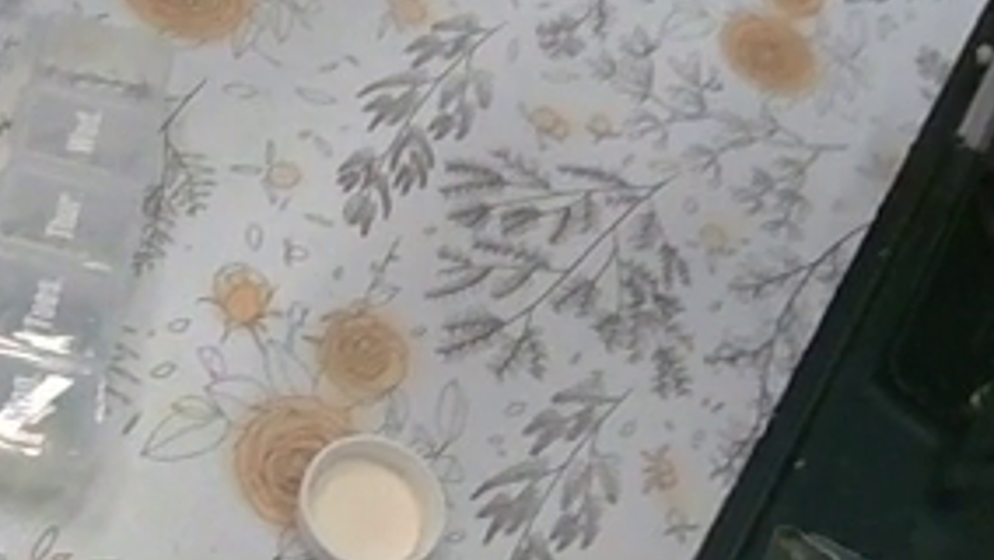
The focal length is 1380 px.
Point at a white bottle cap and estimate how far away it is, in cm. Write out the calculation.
Position in the image: (376, 509)
Opposite edges: (299, 509), (442, 509)
Span in pixels = 442 - 299 = 143 px
Physical span ≈ 4.0 cm
Distance = focal length × physical span / span in pixels = 1380 × 4.0 / 143 = 38.6 cm
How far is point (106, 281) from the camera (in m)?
0.36
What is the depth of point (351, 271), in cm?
41.4
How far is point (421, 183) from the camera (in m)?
0.44
